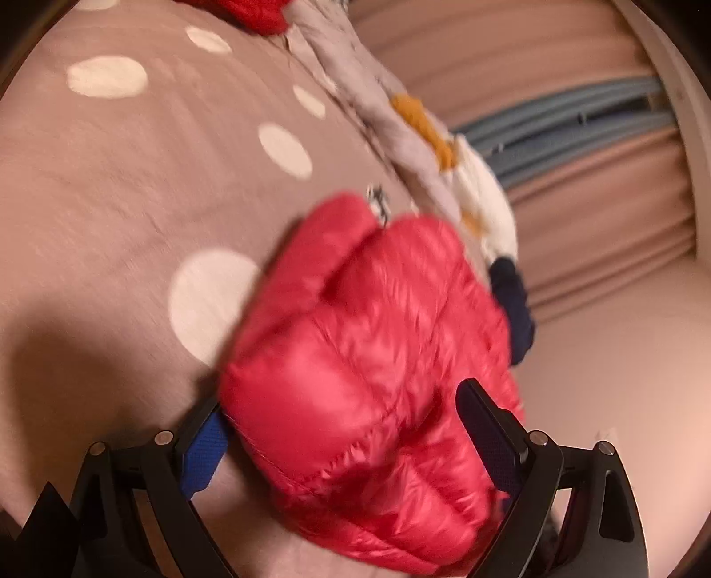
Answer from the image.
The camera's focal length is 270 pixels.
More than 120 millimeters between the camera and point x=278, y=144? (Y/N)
Y.
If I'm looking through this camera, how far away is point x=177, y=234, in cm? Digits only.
11.0
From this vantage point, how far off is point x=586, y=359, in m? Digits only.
1.012
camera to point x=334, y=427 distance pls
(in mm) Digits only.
92
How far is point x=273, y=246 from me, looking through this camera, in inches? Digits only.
6.6
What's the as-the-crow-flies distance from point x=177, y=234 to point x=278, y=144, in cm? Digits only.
15.0
